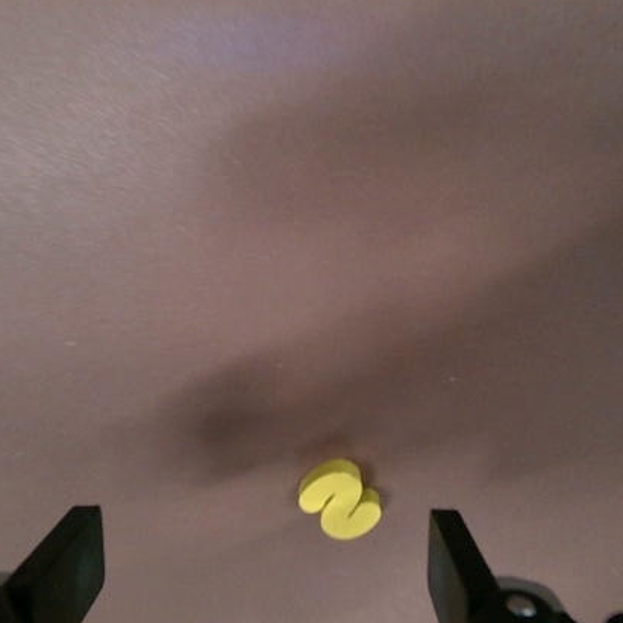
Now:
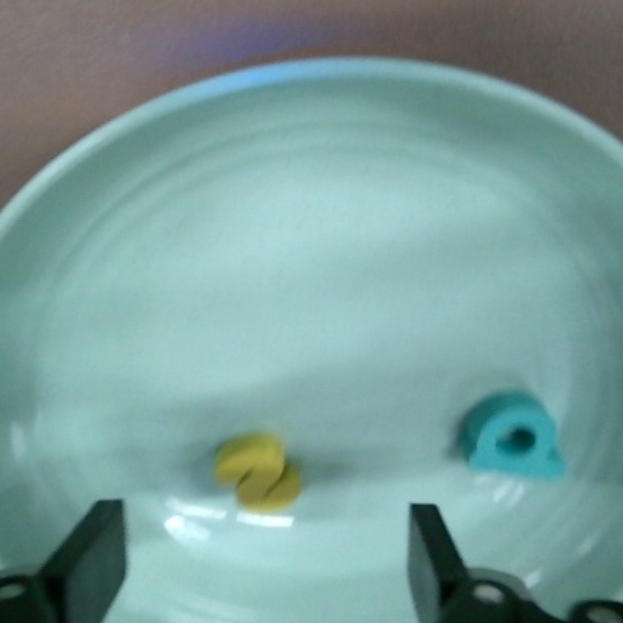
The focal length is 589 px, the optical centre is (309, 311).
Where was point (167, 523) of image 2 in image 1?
out of view
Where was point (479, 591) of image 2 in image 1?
on the gripper
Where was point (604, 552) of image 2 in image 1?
out of view
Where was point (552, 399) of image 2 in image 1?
out of view
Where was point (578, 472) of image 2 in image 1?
out of view
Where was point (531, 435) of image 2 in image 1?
out of view
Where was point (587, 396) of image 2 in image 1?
out of view
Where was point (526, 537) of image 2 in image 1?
out of view
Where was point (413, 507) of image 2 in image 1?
on the gripper
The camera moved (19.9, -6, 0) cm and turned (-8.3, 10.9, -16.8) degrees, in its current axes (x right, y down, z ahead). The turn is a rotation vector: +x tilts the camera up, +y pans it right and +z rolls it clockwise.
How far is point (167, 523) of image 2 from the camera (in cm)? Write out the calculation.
Match in image 1: out of view, so can't triangulate
Estimated depth ≈ 18.4 cm
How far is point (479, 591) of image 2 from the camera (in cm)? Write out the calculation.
Match in image 1: it moves with the camera, so can't triangulate
Estimated depth ≈ 10.9 cm
